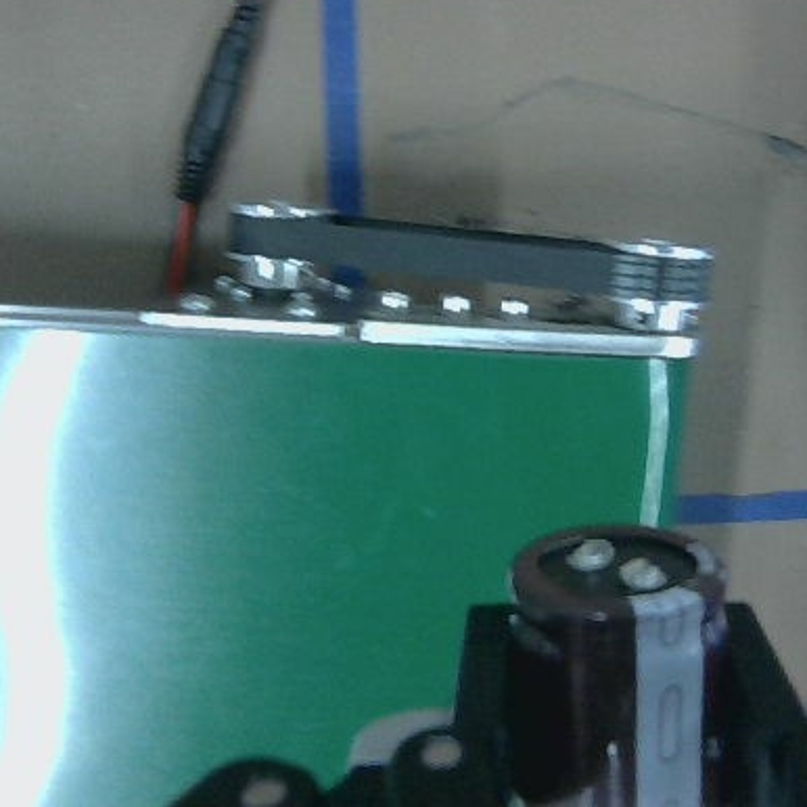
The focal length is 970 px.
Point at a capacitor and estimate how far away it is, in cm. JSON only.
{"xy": [617, 651], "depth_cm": 12.3}
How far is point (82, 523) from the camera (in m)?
0.218
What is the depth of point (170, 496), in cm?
21.8
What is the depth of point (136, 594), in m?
0.222
